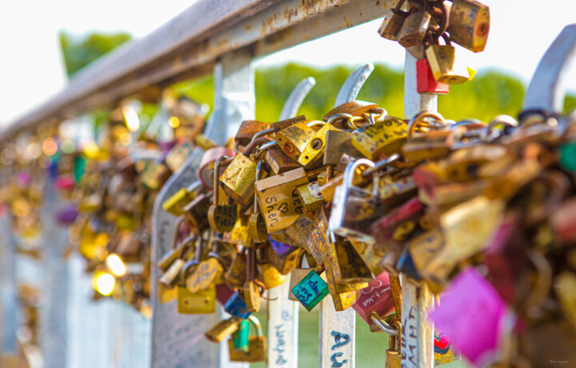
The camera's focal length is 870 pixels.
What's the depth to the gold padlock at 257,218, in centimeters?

74.6 cm

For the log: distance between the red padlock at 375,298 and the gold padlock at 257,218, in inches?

4.8 in

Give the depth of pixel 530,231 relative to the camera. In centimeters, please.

49.0 cm

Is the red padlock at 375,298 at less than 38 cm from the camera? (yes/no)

no

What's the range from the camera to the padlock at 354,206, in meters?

0.579 m

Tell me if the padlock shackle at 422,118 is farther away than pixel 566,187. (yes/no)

yes

